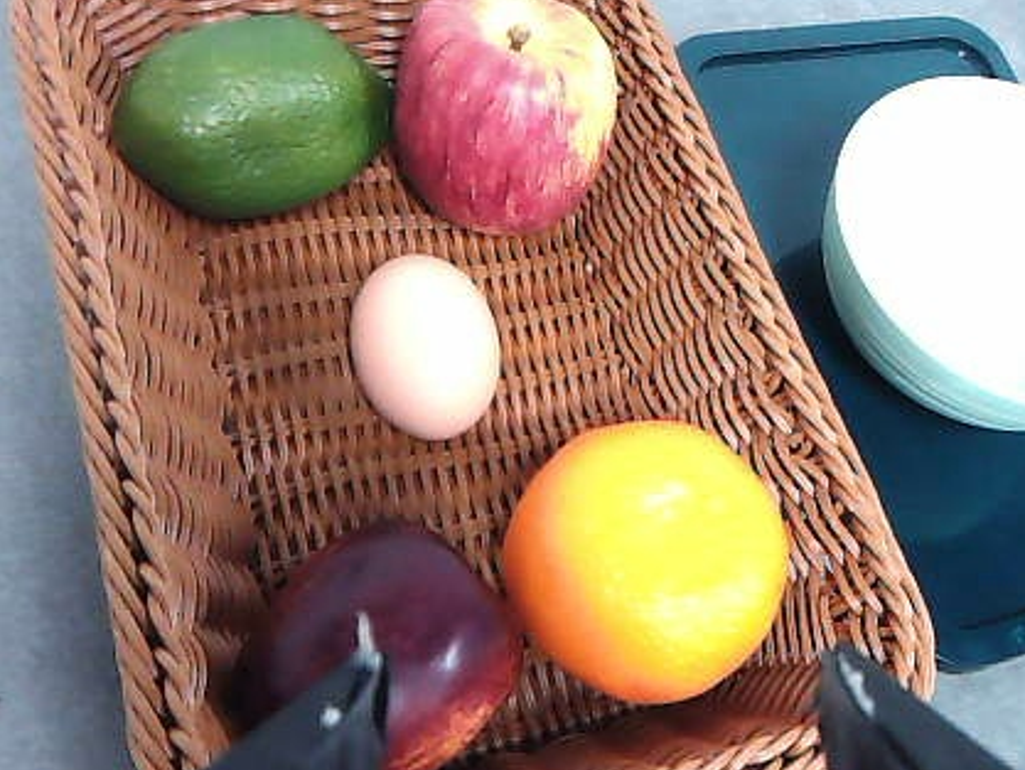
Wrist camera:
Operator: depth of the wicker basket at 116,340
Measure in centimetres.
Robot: 28.4 cm
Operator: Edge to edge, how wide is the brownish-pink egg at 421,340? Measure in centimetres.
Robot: 4.3 cm
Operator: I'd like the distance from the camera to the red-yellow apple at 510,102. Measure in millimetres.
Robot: 331 mm
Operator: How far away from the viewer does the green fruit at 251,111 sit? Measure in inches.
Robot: 12.9 in
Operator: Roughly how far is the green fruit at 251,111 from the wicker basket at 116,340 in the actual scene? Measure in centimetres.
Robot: 8.4 cm
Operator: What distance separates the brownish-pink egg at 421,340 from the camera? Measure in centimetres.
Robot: 32.0 cm
